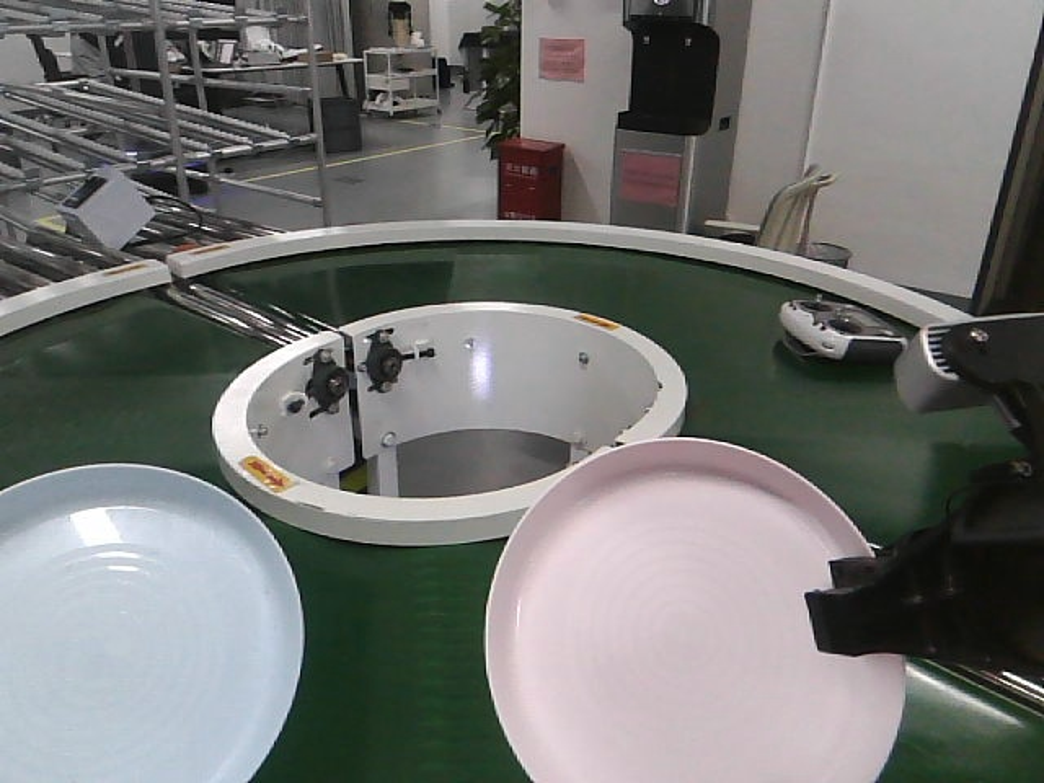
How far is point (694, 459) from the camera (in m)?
0.41
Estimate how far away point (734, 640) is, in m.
0.38
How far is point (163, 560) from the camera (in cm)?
41.4
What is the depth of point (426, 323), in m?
1.34
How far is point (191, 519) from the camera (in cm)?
43.1
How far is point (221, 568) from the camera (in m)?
0.42
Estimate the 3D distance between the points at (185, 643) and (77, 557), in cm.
7.0
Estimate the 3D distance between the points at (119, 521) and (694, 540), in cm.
29.5
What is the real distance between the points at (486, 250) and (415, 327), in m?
0.52
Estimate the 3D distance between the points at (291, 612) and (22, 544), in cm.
13.5
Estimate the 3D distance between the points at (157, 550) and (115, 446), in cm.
69.3
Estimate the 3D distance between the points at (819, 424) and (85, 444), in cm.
96.6
